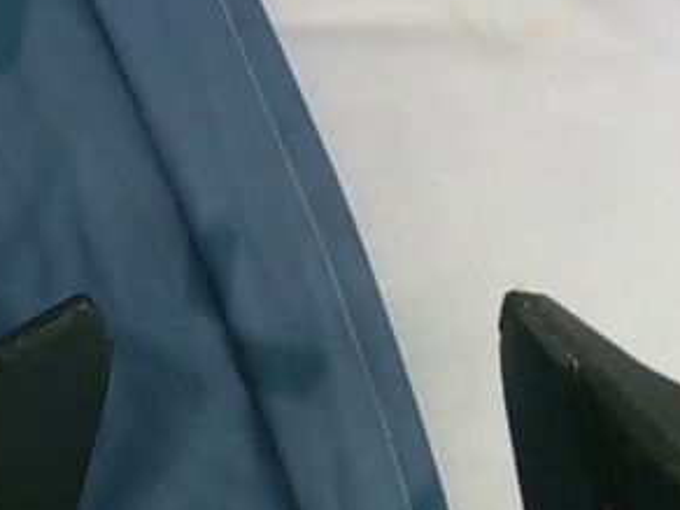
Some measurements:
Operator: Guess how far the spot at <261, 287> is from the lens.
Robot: About 20 centimeters
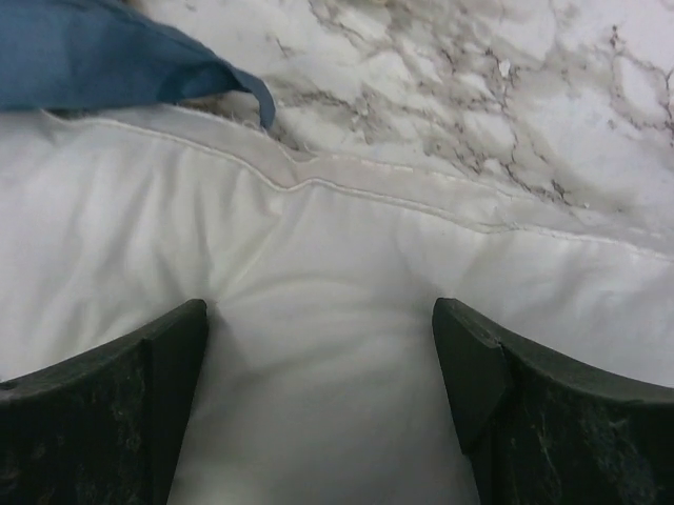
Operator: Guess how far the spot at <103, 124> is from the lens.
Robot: About 16 centimeters
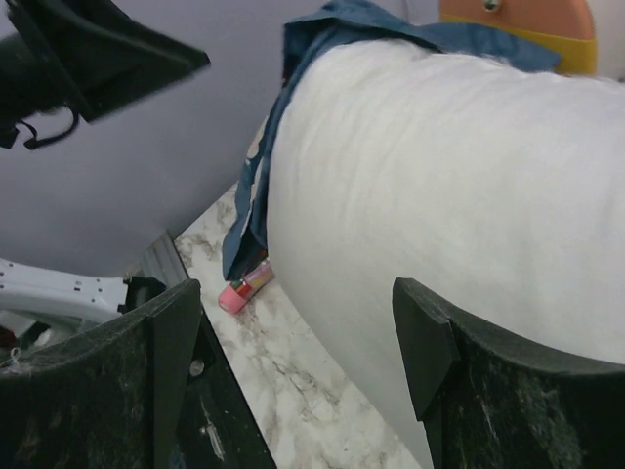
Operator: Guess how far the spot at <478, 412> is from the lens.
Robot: About 8 centimeters
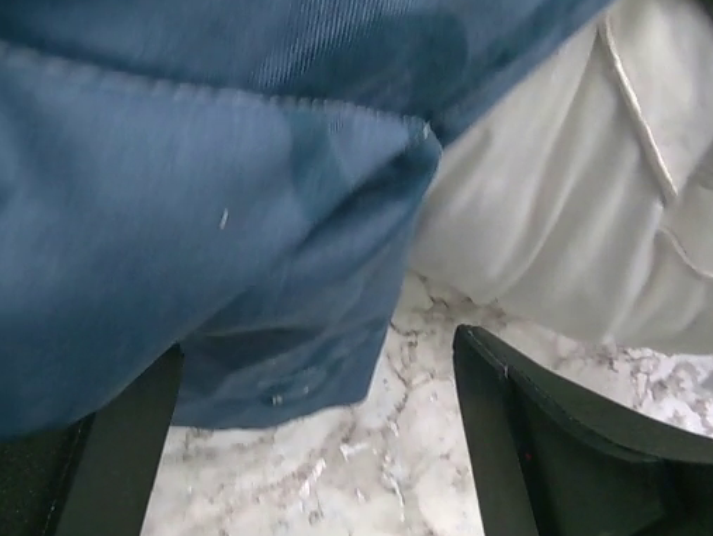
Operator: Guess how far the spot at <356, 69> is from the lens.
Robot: About 8 centimeters
